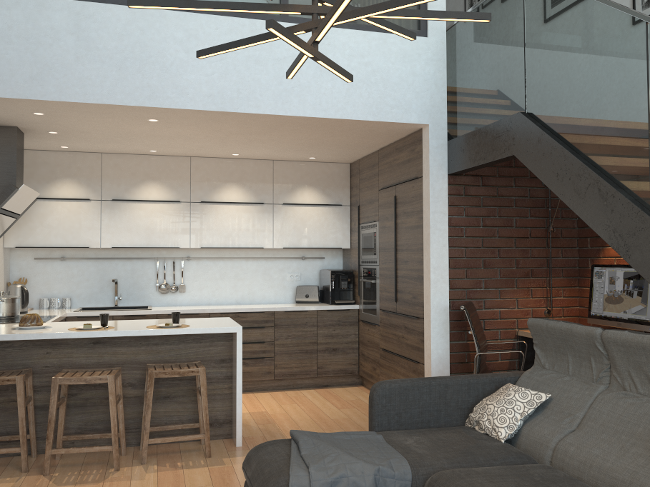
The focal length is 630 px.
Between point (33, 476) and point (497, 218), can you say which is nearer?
point (33, 476)

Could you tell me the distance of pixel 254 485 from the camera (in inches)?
112

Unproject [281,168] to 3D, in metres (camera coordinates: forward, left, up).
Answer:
(6.80, 0.47, 0.81)

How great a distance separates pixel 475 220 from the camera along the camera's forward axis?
5.08m

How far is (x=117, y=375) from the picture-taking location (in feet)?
13.8

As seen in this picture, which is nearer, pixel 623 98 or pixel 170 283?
pixel 623 98

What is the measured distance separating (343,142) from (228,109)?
1474mm

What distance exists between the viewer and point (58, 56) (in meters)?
4.30

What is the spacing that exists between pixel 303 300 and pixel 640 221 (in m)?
4.38

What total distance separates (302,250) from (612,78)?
14.4 ft

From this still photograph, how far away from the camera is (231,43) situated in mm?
2286

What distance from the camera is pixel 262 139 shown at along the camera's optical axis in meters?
5.64

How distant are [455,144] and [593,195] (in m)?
1.69

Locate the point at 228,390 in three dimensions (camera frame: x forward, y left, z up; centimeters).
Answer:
(476, 72, -110)

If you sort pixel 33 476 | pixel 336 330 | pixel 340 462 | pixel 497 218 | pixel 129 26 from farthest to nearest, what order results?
pixel 336 330 > pixel 497 218 > pixel 129 26 > pixel 33 476 > pixel 340 462

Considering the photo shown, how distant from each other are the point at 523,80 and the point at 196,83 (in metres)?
2.26

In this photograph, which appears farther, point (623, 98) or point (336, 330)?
point (336, 330)

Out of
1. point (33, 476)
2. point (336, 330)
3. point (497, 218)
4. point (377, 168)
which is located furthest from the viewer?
point (336, 330)

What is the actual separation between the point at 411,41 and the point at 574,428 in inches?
126

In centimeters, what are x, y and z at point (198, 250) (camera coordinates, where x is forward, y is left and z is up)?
(687, 136, -8)

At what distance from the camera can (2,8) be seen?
4.22 meters

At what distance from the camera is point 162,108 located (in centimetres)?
450

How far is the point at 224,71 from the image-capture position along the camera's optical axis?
4.59m
